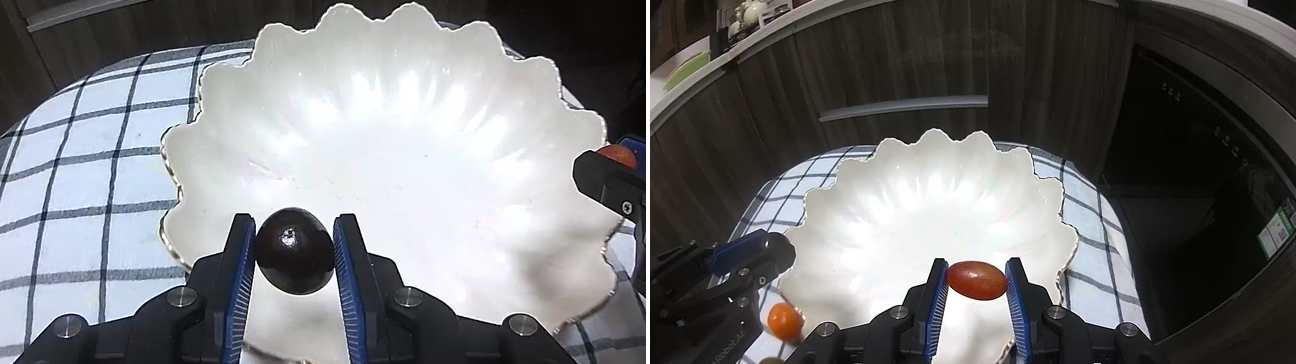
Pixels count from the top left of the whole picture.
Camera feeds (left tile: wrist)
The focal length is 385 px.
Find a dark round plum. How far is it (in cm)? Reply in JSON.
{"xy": [294, 251], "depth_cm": 11.2}
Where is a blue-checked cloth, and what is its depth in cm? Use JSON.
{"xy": [61, 178], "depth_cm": 27.5}
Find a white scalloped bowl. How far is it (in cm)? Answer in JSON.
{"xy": [398, 102], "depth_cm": 30.4}
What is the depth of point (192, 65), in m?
0.366
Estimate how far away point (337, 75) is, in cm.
30.4
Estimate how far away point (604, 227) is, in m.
0.162
